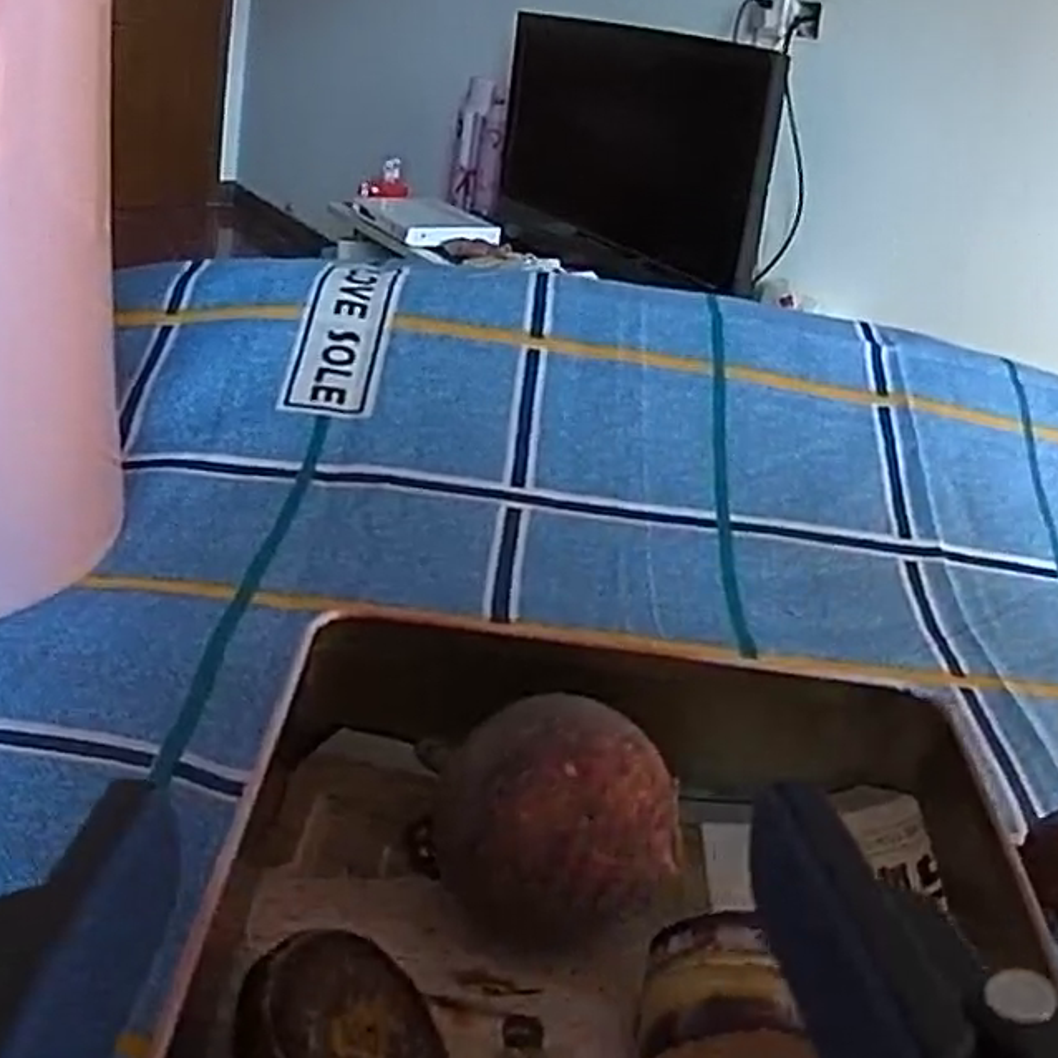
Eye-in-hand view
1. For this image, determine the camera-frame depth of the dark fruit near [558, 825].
0.181 m
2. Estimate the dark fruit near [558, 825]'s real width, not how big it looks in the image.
0.049 m
